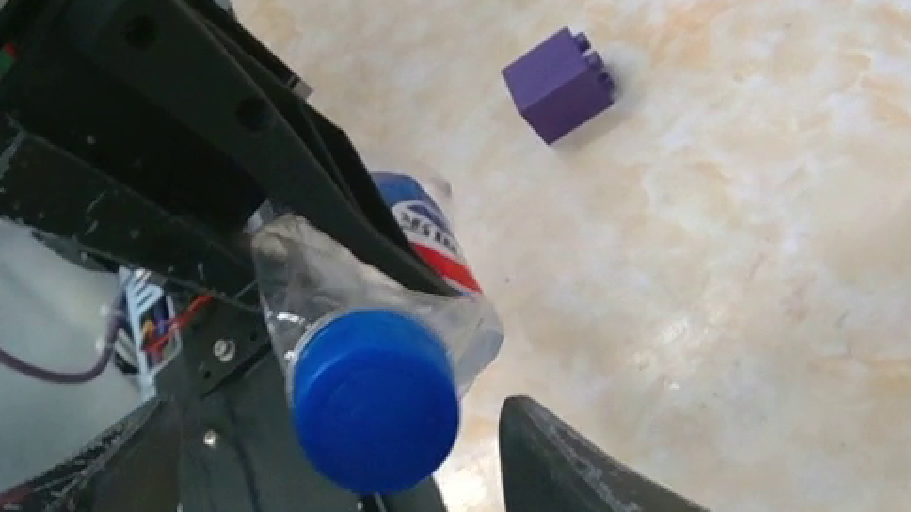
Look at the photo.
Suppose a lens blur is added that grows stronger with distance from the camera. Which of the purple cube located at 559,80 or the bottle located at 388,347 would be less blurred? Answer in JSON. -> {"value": "the bottle"}
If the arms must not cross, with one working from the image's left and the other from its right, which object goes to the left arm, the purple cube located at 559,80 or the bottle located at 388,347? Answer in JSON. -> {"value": "the bottle"}
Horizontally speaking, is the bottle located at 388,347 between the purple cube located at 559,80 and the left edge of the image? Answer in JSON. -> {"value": "yes"}
